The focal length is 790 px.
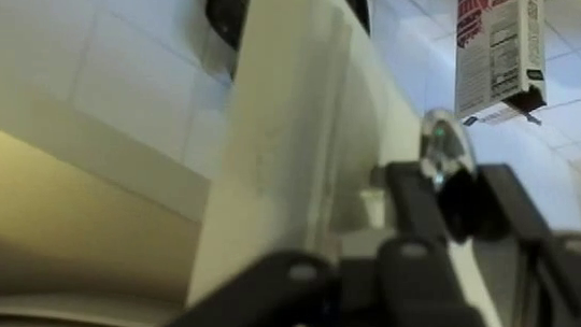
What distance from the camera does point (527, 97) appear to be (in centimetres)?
77.9

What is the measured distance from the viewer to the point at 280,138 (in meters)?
0.153

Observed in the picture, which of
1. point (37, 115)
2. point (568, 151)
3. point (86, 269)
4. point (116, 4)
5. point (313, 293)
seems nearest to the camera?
point (313, 293)

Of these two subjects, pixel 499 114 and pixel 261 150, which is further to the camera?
pixel 499 114

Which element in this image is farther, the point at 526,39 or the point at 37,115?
the point at 526,39

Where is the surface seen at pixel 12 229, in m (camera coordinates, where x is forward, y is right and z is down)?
(0.315, -0.109, 0.026)

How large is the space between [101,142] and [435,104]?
745 mm

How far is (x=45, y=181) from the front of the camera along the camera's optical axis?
0.886 ft

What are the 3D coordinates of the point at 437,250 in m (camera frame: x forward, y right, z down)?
(0.128, 0.024, 0.014)

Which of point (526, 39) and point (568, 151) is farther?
point (568, 151)

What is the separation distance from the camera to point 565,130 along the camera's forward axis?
1131 mm

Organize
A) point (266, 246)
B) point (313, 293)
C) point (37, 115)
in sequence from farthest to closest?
point (37, 115) > point (266, 246) > point (313, 293)

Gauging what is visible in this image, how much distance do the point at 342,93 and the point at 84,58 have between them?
0.479 meters

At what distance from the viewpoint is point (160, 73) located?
2.190 feet

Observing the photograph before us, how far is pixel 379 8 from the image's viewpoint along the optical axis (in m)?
0.923

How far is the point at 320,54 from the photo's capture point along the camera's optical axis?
16.6 cm

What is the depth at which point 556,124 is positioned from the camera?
1.115m

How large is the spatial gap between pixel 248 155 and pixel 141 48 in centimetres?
52.6

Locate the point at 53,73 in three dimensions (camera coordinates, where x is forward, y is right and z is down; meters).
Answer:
(0.592, -0.177, -0.067)

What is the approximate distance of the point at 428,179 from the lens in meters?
0.160

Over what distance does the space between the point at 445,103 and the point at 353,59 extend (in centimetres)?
82.3

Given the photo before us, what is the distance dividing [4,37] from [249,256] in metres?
0.481

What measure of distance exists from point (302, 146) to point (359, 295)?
0.040m
